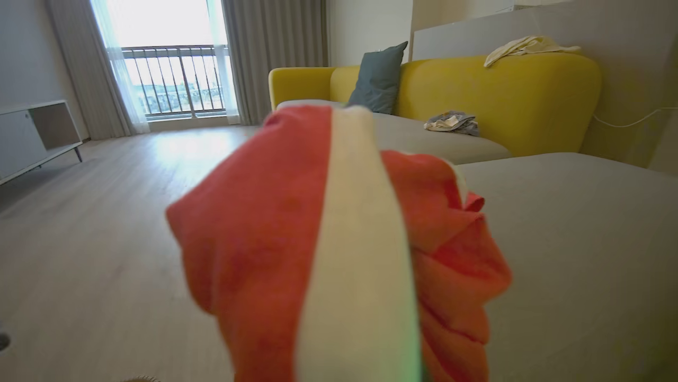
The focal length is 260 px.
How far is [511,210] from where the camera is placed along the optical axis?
0.480m

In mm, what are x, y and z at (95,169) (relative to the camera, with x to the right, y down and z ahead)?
(-1765, -157, 1857)

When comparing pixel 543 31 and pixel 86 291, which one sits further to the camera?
pixel 543 31

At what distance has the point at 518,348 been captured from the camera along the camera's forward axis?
0.249 meters

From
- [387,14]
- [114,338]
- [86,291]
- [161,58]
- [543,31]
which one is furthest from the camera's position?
[161,58]

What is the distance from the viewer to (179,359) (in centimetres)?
59.9

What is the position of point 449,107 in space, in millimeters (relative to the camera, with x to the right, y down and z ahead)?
(534, -400, 1256)

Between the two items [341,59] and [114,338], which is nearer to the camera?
[114,338]

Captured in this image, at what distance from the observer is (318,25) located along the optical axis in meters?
3.230

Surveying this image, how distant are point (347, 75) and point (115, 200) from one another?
74.16 inches

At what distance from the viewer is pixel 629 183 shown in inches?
23.30

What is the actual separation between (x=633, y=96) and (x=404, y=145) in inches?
30.84

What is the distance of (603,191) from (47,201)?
92.56 inches

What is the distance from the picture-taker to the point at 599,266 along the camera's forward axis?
1.111 feet

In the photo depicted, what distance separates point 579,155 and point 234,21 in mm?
3385

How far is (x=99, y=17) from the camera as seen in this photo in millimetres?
2441

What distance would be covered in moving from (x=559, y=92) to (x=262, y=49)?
310.9 cm

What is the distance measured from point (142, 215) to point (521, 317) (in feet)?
4.842

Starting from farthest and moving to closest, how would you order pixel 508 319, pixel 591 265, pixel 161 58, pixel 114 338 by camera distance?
pixel 161 58 → pixel 114 338 → pixel 591 265 → pixel 508 319

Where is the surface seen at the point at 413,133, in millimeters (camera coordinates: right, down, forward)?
(293, -221, 1020)

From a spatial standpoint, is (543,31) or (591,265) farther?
(543,31)

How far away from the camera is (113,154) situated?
221.3 centimetres

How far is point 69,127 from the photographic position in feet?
6.419
